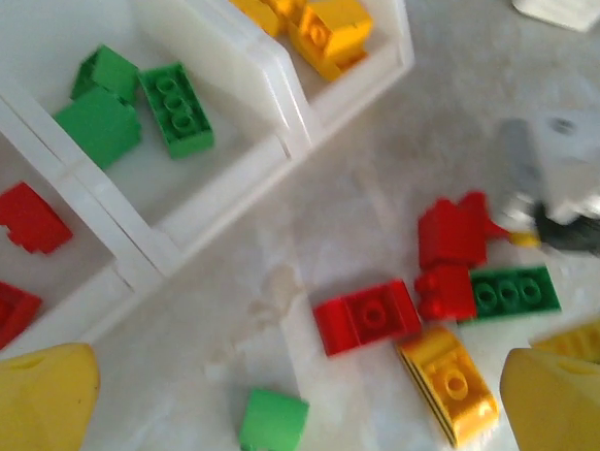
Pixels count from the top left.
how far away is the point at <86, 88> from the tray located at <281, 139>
roughly 135 millimeters
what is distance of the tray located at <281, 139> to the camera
roughly 251 millimeters
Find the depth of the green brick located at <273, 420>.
roughly 208 millimeters
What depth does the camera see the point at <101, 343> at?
roughly 236 millimeters
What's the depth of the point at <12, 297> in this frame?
roughly 216 millimeters
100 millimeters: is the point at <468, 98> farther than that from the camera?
yes
